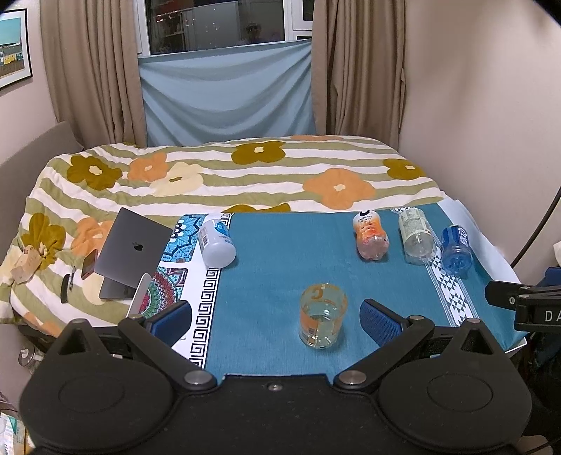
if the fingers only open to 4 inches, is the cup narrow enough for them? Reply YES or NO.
YES
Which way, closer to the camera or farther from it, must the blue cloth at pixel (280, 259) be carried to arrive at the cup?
Closer
